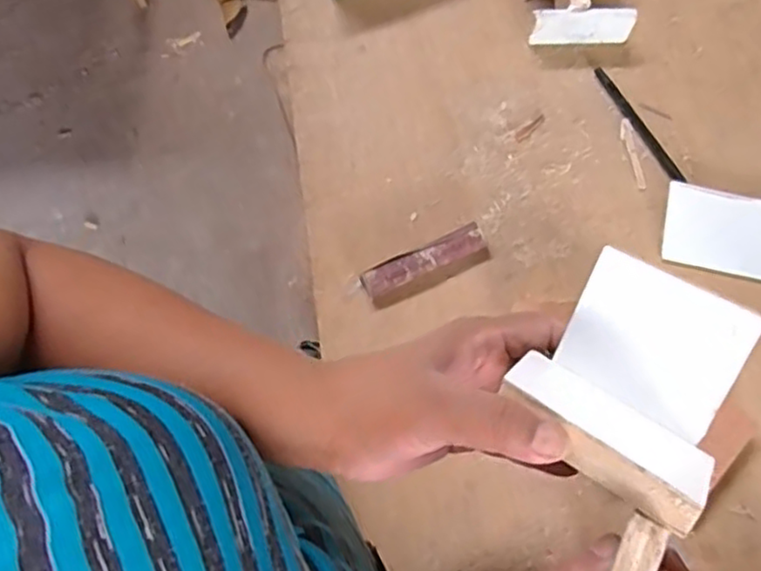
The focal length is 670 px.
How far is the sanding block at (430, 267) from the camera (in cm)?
50.6
